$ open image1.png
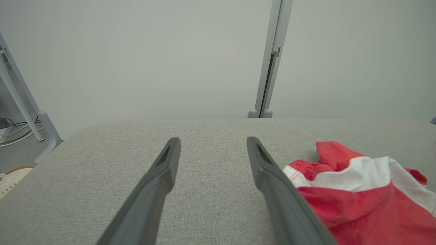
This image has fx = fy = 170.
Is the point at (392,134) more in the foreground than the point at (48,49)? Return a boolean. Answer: True
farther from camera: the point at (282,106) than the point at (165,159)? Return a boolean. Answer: True
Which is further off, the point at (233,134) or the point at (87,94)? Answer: point at (87,94)
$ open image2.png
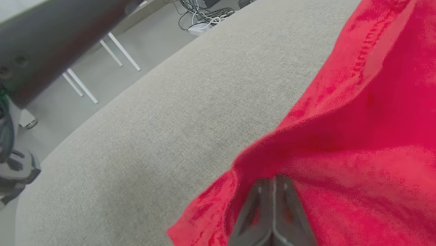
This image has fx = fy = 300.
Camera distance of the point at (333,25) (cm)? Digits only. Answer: 27.3
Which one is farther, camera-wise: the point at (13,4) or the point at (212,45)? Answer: point at (13,4)
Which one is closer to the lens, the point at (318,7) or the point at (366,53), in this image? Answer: point at (366,53)
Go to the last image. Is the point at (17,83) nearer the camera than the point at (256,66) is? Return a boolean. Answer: True
